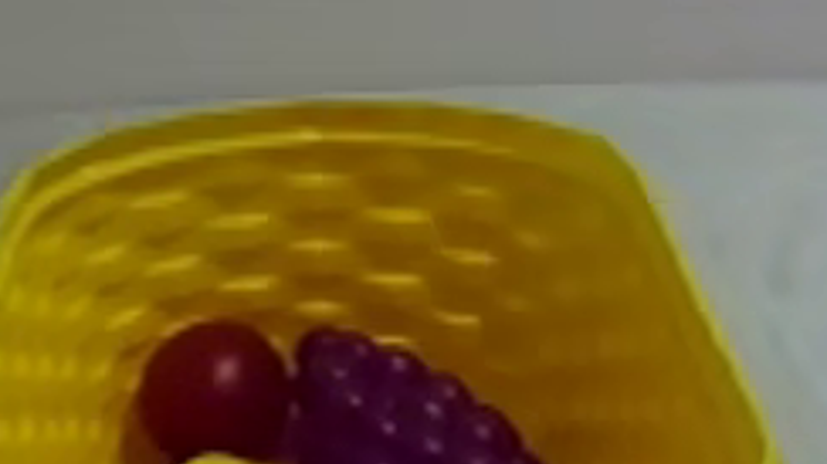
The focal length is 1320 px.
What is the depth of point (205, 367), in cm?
41.9
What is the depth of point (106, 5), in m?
0.678
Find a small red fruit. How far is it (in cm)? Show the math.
Position in the image: (215, 381)
Edge pixels: (140, 394), (289, 389)
Apparent span = √((289 - 140)² + (394 - 389)²) = 149 px
Real span ≈ 4.8 cm
Depth = focal length · real span / apparent span = 1320 · 4.8 / 149 = 42.5 cm
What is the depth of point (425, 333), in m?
0.440
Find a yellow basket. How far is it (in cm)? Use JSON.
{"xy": [445, 228], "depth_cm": 42.5}
